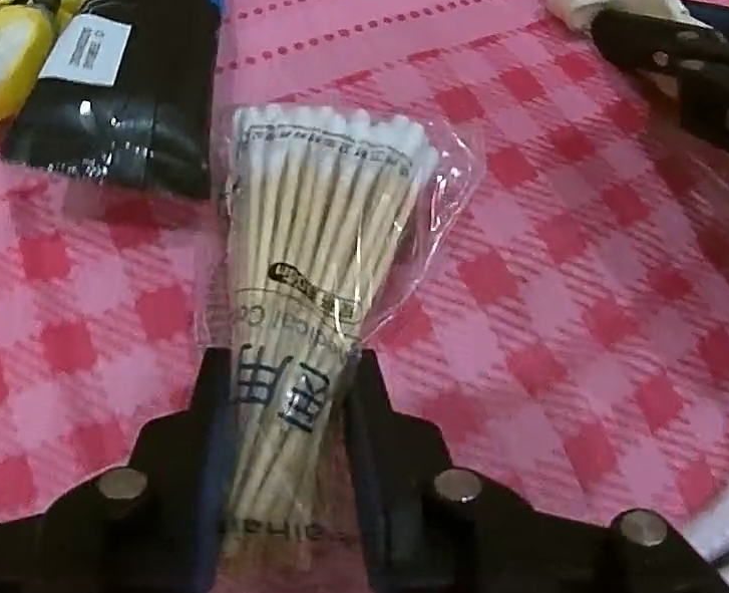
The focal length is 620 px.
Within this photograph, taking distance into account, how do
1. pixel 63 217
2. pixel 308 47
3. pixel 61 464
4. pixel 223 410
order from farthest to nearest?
pixel 308 47, pixel 63 217, pixel 61 464, pixel 223 410

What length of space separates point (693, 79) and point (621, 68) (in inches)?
2.68

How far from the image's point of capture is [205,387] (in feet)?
0.339

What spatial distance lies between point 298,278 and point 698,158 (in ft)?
0.480

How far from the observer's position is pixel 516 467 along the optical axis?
13.9 cm

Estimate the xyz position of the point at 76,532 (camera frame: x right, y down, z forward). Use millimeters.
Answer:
(-34, 30, 66)

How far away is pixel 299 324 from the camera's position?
0.397ft

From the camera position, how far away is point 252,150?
138 millimetres

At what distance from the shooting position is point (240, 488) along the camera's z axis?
0.353 ft

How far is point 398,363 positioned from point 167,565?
3.34 inches

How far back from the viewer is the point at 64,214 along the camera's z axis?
149mm

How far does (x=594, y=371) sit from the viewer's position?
0.495ft

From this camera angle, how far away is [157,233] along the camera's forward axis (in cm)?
15.1

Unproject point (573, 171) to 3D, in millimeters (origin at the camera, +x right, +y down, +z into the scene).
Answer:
(64, -36, 176)

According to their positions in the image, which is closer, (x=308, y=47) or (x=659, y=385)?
(x=659, y=385)

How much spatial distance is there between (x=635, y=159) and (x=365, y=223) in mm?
104

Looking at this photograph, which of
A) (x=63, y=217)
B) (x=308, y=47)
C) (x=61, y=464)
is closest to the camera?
(x=61, y=464)

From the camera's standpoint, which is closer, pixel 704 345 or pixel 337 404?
pixel 337 404

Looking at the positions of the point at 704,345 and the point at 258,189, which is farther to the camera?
the point at 704,345

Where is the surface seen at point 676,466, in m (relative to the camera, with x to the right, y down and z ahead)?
(0.082, 0.047, 0.143)

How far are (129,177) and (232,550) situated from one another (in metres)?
0.083

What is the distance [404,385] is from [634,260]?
77 millimetres

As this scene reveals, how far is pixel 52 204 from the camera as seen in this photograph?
0.492 feet
